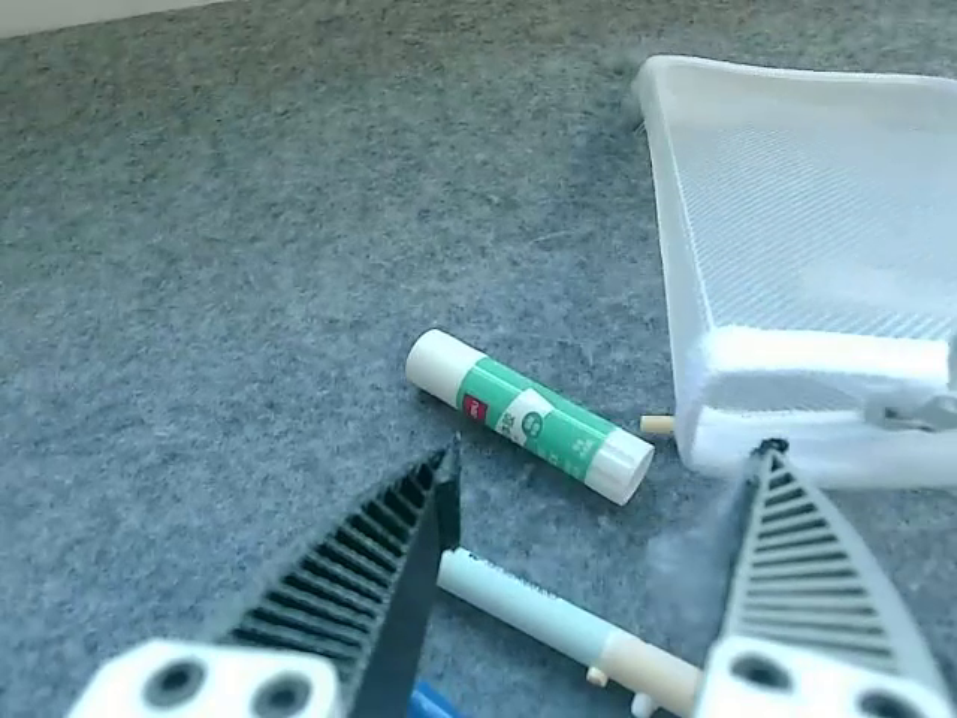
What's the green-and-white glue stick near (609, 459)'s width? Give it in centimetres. 1.9
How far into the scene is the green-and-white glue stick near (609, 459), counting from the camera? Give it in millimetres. 190
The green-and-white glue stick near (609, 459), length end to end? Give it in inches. 3.3
